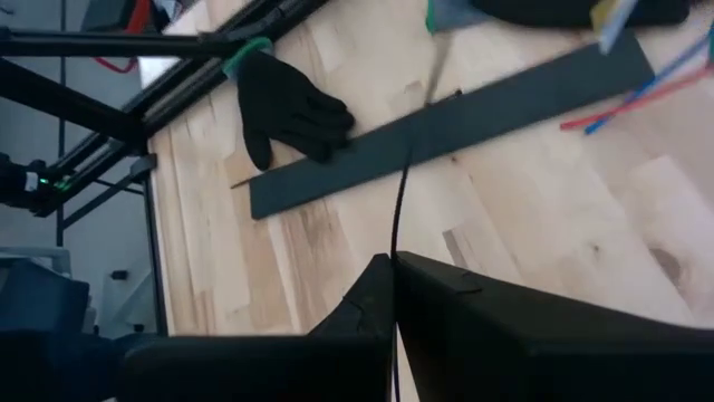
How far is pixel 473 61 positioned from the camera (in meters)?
0.350

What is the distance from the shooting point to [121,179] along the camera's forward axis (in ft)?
1.881

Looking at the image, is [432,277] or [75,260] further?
[75,260]

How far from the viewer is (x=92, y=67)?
2423 millimetres

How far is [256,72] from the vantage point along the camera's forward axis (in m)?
0.440

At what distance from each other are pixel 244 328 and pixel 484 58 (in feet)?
1.237

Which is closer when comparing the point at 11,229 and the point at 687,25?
the point at 687,25

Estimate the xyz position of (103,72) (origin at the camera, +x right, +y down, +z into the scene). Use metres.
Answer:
(-1.655, -0.854, 2.331)

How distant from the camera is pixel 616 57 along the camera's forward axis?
11.46 inches

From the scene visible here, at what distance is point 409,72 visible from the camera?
1.244 ft

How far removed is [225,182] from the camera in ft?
1.533

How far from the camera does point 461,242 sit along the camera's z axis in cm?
31.8

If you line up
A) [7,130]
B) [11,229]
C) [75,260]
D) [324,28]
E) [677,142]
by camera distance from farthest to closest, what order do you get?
1. [7,130]
2. [11,229]
3. [75,260]
4. [324,28]
5. [677,142]

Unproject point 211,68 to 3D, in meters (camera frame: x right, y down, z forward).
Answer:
(-0.205, -0.189, 0.506)

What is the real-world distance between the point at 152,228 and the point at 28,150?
9.564 ft

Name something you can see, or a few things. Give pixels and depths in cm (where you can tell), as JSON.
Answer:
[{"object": "thin dark ziptie", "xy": [397, 218]}, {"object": "black glove", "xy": [283, 112], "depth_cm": 41.8}]

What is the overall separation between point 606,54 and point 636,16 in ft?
0.116

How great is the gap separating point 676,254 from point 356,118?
29.7cm
